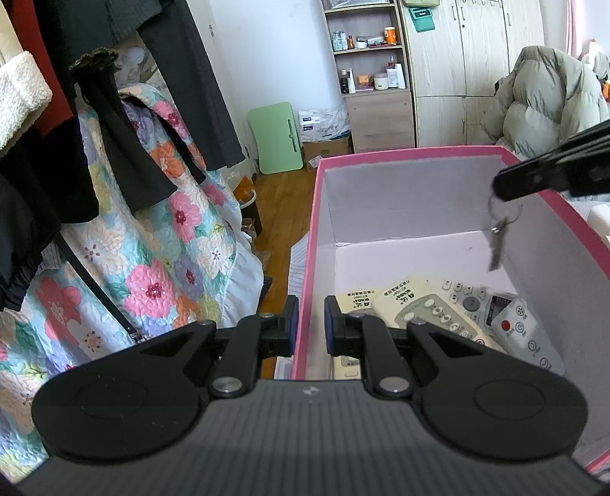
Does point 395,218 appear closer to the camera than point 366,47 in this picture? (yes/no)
yes

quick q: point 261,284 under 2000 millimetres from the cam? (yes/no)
yes

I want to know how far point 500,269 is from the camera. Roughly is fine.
Somewhere near 253 millimetres.

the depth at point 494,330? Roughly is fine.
189 millimetres, roughly.

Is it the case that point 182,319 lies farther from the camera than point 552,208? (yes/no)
yes

